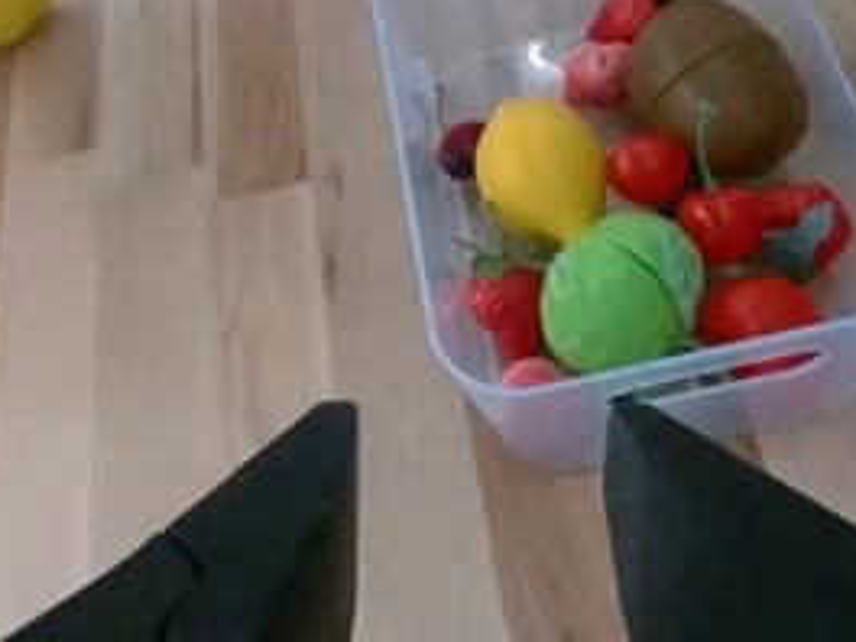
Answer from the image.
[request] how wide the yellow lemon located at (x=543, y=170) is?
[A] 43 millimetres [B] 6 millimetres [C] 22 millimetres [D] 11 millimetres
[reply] [A] 43 millimetres
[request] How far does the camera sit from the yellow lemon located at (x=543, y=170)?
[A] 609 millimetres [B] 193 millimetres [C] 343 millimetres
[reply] [C] 343 millimetres
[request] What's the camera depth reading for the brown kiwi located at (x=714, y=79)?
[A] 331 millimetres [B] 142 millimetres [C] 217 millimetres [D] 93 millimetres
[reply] [A] 331 millimetres
